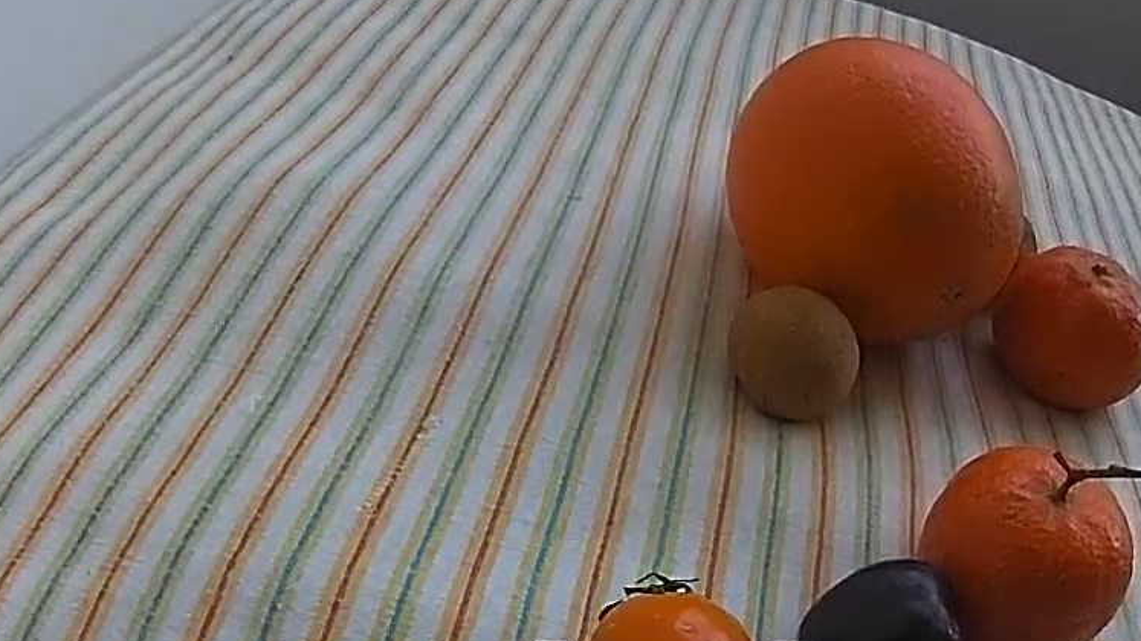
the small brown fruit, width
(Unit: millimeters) 26
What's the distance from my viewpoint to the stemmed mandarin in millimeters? 139
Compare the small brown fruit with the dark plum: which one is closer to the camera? dark plum
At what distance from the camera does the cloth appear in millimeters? 160
